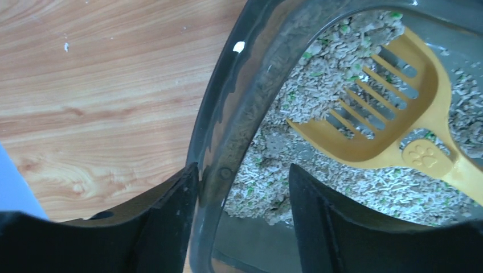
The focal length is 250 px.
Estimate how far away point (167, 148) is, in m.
0.258
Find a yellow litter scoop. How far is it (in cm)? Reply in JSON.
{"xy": [359, 152], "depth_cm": 20.1}
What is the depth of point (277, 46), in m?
0.102
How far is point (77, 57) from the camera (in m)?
0.228
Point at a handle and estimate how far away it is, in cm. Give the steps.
Position in the image: (458, 172)
Opposite edges: (442, 179), (457, 150)
Size in pixels = √((457 - 442)² + (179 - 150)²) = 33 px
True size ≈ 2.1 cm
Depth = focal length × true size / size in pixels = 250 × 2.1 / 33 = 15.9 cm
